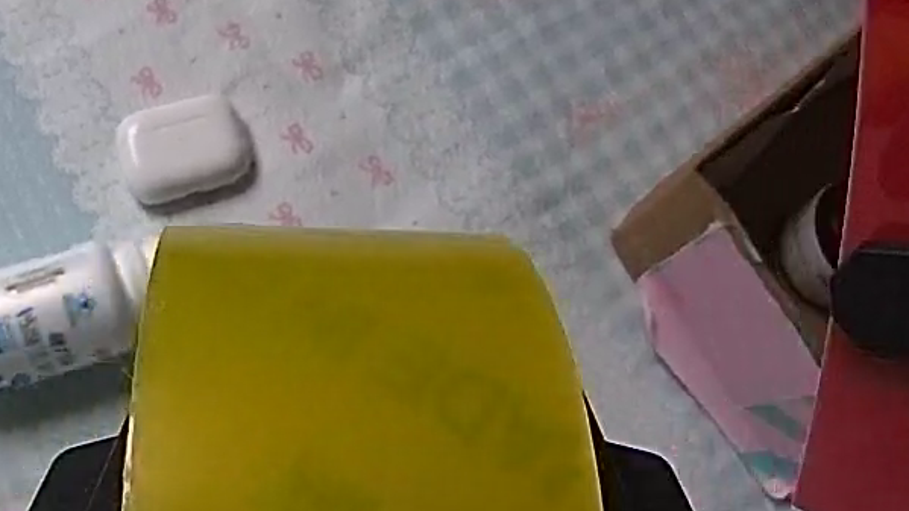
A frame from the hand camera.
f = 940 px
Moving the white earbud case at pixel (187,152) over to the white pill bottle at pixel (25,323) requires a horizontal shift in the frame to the left.
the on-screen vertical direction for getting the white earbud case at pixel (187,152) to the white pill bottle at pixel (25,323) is down
